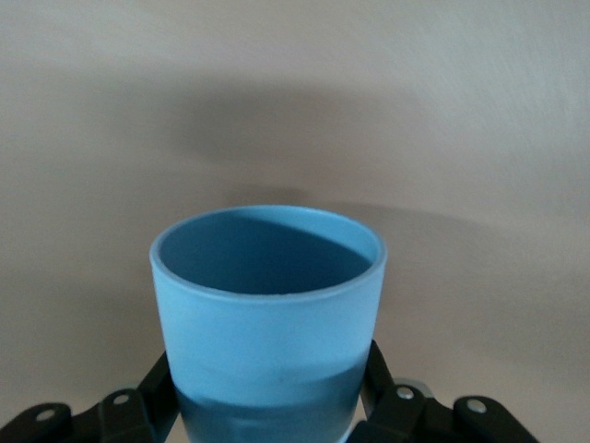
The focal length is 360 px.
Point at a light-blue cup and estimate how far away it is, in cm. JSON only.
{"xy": [261, 357], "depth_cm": 10.2}
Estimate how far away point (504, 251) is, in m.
0.18
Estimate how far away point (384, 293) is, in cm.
20.1
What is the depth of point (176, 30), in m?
0.17
